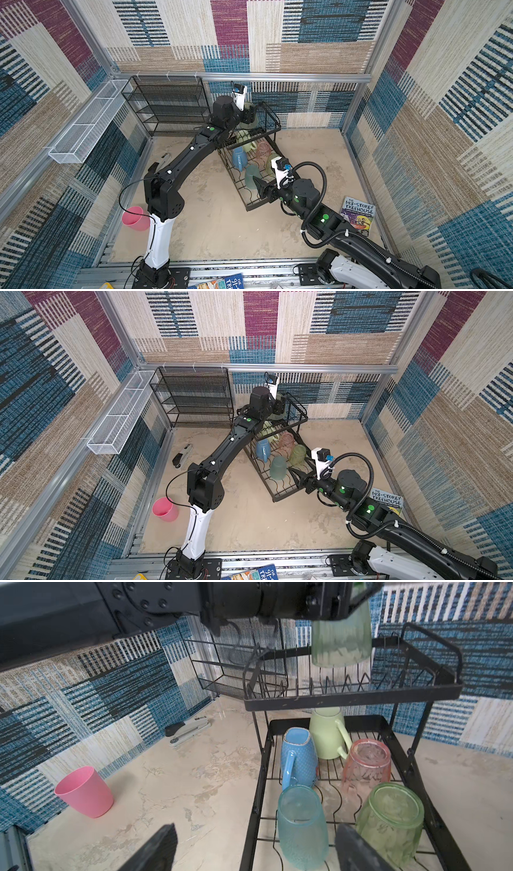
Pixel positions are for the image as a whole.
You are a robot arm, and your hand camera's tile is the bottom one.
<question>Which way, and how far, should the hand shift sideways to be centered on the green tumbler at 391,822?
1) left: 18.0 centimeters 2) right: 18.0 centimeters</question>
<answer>2) right: 18.0 centimeters</answer>
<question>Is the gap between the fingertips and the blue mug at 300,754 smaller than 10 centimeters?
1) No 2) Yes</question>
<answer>1) No</answer>
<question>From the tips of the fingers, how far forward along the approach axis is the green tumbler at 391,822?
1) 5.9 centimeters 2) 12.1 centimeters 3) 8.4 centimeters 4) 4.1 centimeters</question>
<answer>2) 12.1 centimeters</answer>
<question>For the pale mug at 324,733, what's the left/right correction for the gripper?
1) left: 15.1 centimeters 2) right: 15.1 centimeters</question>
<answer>2) right: 15.1 centimeters</answer>
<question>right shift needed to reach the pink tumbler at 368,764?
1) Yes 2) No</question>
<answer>1) Yes</answer>
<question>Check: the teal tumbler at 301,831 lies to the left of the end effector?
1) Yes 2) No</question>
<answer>2) No</answer>
